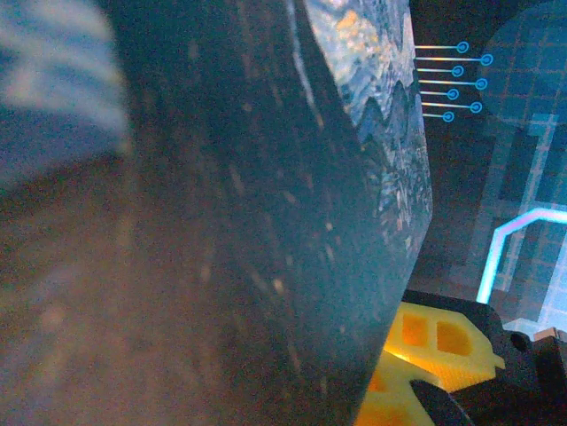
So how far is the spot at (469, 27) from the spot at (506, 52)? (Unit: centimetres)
Approx. 7.0 centimetres.
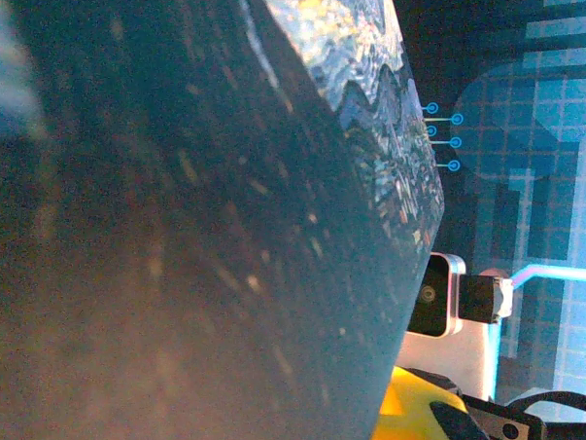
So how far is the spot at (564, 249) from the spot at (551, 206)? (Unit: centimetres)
Approx. 6.6 centimetres.
